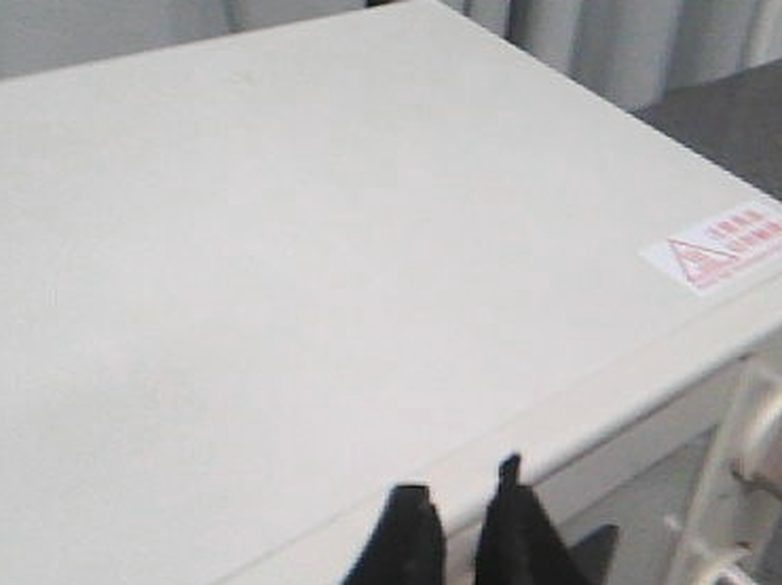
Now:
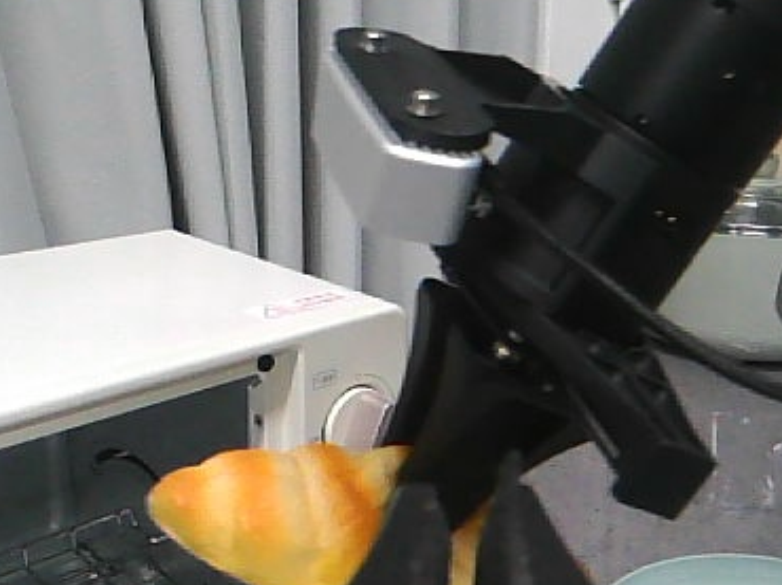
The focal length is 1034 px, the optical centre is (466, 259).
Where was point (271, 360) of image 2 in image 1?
[716, 380]
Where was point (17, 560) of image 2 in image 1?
hidden
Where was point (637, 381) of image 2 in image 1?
moved
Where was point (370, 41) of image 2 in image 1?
out of view
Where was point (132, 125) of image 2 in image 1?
out of view
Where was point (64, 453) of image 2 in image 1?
hidden
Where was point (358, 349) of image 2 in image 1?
out of view
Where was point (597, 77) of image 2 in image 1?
out of view
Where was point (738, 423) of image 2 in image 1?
out of view
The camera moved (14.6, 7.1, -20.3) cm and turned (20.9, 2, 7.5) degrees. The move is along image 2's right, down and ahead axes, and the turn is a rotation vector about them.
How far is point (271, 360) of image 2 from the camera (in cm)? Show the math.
Match in image 1: (716, 380)
Lens distortion: small
Without the rotation = (716, 380) rotated by (-20.9, -2, -7.5) degrees = (745, 757)
Disparity in x = 745 − 271 = 474 px
Pixels from centre = 745 − 466 = 279 px
Depth = (focal length × move right − pixels from centre × move ahead) ÷ disparity = (1034 × 14.6 − 279 × (-20.3)) ÷ 474 = (15096.4 − (-5663.7)) ÷ 474 = 20760.1 ÷ 474 = 43.8 cm
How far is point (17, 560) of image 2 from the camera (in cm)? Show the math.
Match in image 1: hidden, so can't triangulate
Depth by eye ≈ 55.9 cm
